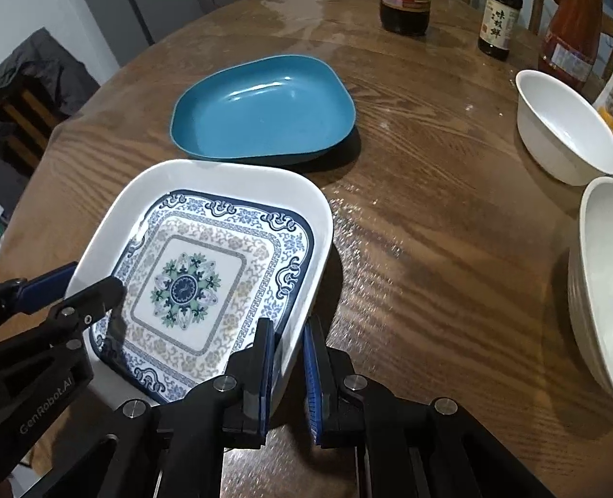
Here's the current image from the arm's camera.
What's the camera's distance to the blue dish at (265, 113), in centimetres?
21.7
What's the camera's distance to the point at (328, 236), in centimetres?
13.7
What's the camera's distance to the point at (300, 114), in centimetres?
21.3
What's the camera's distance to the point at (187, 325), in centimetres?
13.6
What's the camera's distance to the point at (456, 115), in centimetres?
21.0
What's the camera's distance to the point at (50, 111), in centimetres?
55.6
